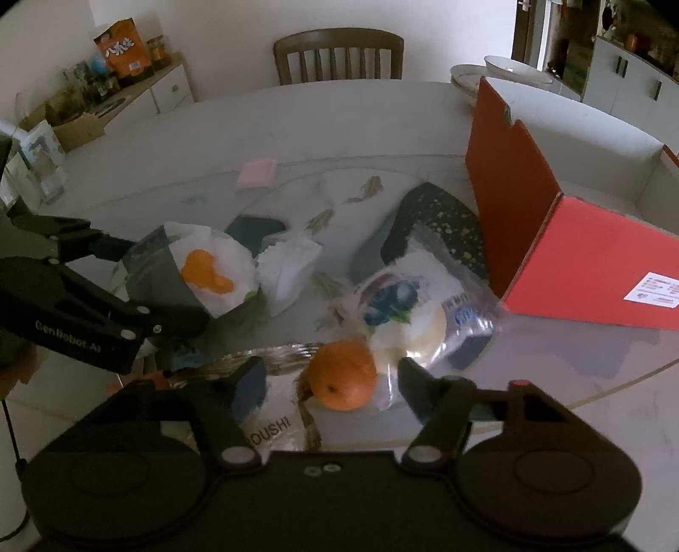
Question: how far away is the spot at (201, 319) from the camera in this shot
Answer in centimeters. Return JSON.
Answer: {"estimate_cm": 17.3}

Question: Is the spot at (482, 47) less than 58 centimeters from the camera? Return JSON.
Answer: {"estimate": false}

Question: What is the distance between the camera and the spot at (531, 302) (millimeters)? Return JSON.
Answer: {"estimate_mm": 189}

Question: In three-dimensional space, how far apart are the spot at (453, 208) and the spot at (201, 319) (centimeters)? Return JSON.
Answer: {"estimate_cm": 23.5}

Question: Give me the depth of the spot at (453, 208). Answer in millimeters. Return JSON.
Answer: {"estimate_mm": 276}

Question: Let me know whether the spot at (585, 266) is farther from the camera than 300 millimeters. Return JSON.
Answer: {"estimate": false}

